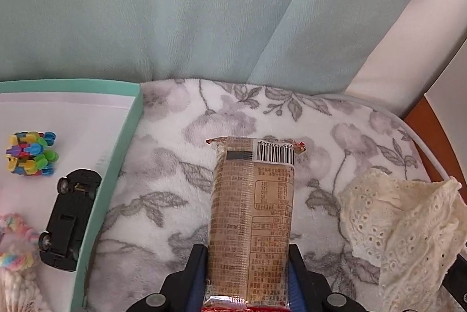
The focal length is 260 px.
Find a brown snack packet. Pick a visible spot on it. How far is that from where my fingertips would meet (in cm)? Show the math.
Where the fingertips would meet: at (242, 252), depth: about 13.1 cm
Brown snack packet: at (252, 216), depth: about 11.3 cm
Ahead = object depth - fingertip depth = 11.3 - 13.1 = -1.8 cm
Right of the fingertips: about 0.5 cm
Down from the fingertips: about -2.1 cm
Total distance = sqrt(ahead^2 + right^2 + down^2) = sqrt((-1.8)^2 + 0.5^2 + (-2.1)^2) = 2.8 cm
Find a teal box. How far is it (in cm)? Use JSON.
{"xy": [109, 187], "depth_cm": 17.7}
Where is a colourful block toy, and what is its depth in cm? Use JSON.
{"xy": [31, 153], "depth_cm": 15.1}
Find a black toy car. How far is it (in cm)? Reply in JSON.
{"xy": [69, 218], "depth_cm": 14.5}
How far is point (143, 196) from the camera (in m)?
0.19
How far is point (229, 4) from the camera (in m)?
0.19
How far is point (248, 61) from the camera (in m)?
0.25
